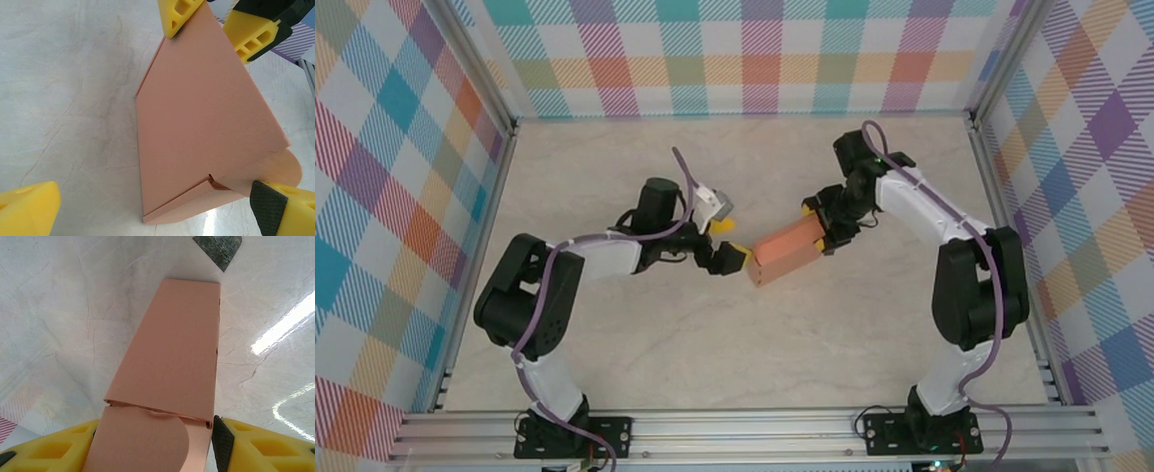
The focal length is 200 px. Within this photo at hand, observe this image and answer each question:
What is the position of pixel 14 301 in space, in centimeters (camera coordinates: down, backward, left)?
(-5.6, -21.5, 15.4)

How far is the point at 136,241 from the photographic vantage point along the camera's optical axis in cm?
13.2

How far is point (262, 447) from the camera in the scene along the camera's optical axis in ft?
0.231

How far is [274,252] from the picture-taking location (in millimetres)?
113

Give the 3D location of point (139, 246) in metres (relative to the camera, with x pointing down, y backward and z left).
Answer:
(-0.072, -0.134, 0.012)

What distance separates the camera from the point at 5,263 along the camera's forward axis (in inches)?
7.11

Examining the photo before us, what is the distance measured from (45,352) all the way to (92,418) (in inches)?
7.16

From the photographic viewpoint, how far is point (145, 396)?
0.243 feet

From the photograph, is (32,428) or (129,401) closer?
(129,401)

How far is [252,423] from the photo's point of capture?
23.8 cm

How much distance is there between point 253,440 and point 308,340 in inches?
4.47

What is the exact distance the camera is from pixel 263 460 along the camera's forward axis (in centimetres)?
5.7

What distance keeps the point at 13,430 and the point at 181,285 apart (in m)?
0.815

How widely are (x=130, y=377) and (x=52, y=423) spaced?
52.3 centimetres

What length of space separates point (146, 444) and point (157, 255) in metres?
0.118

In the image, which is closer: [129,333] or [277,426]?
[129,333]

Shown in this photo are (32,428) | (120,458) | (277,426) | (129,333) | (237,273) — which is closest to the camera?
(120,458)

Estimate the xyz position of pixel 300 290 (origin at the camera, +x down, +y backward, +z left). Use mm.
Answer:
(-39, -123, -88)

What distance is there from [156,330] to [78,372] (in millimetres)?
215

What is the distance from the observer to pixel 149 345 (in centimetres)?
9.1

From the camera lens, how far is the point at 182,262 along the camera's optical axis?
13.3 cm

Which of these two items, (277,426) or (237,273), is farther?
(277,426)

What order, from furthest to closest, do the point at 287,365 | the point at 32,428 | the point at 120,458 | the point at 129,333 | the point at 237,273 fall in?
the point at 32,428
the point at 129,333
the point at 287,365
the point at 237,273
the point at 120,458
